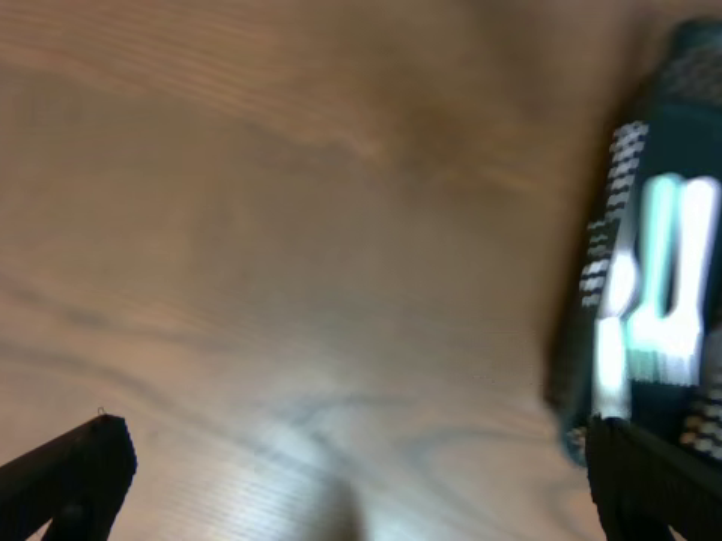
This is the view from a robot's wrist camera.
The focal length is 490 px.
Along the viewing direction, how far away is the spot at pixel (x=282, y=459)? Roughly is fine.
394 mm
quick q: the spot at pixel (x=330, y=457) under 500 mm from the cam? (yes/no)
yes
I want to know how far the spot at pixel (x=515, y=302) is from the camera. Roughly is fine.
391 mm
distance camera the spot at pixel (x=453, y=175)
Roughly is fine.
398 mm
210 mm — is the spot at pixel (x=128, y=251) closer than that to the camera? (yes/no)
no
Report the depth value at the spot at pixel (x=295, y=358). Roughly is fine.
397 mm
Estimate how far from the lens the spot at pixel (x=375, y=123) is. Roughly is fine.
403 mm
